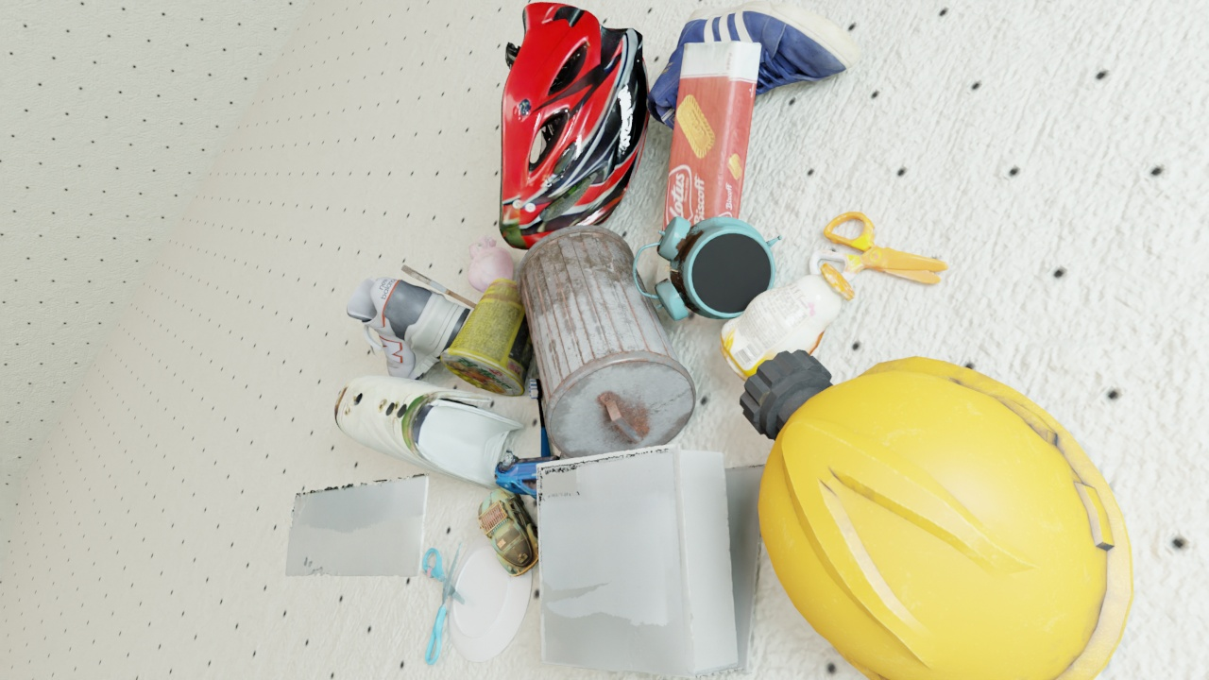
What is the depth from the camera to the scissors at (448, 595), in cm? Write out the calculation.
Opposite edges: (431, 547), (433, 665)
True size parallel to the image plane ≈ 12.6 cm
Apparent size = √((433 − 431)² + (665 − 547)²) = 118 px
Focal length ≈ 870 px
Depth = focal length × true size / apparent size = 870 × 12.6 / 118 = 92.9 cm
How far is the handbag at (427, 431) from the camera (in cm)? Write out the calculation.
Opposite edges: (337, 396), (506, 449)
True size parallel to the image plane ≈ 19.6 cm
Apparent size = √((506 − 337)² + (449 − 396)²) = 177 px
Depth = focal length × true size / apparent size = 870 × 19.6 / 177 = 96.3 cm
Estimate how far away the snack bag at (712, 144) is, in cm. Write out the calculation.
Opposite edges: (721, 41), (698, 222)
True size parallel to the image plane ≈ 16.4 cm
Apparent size = √((721 − 698)² + (222 − 41)²) = 182 px
Depth = focal length × true size / apparent size = 870 × 16.4 / 182 = 78.4 cm
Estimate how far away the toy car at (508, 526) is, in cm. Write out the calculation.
Opposite edges: (490, 493), (532, 568)
True size parallel to the image plane ≈ 8.6 cm
Apparent size = √((532 − 490)² + (568 − 493)²) = 86 px
Depth = focal length × true size / apparent size = 870 × 8.6 / 86 = 87.0 cm
